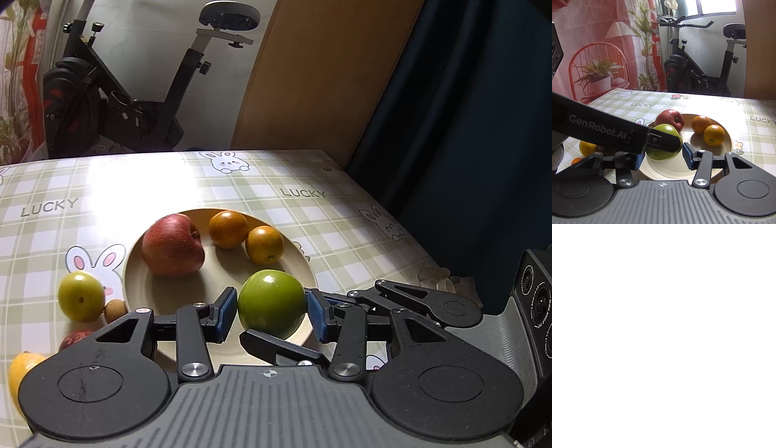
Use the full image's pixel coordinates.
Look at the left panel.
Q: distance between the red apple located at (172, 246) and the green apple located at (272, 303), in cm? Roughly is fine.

Estimated: 12 cm.

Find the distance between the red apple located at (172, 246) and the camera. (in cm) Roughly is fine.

Close to 22 cm.

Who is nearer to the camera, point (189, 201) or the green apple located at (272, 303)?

The green apple located at (272, 303) is in front.

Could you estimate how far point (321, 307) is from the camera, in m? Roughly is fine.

The camera is 0.12 m from point (321, 307).

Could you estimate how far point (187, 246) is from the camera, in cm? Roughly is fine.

I'd estimate 22 cm.

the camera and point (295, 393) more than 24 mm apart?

Yes

